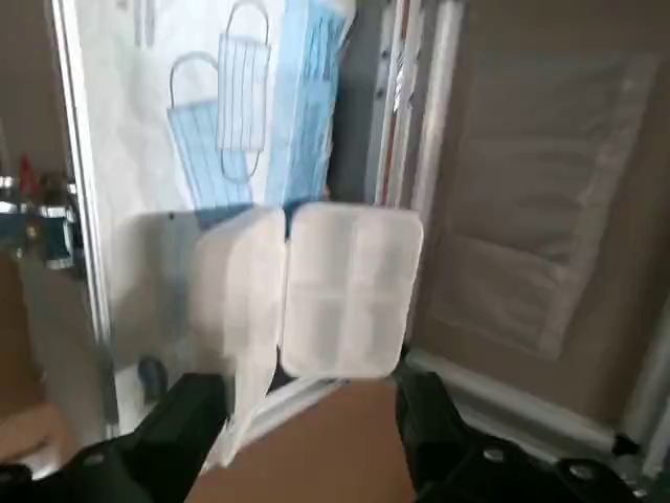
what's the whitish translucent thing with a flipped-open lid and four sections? it looks like a small plastic compartment box with its lid open.
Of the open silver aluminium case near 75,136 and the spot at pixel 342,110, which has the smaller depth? the open silver aluminium case near 75,136
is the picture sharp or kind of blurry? kind of blurry
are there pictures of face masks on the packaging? yes, blue ones
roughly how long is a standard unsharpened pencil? a standard new pencil is about 19 cm long.
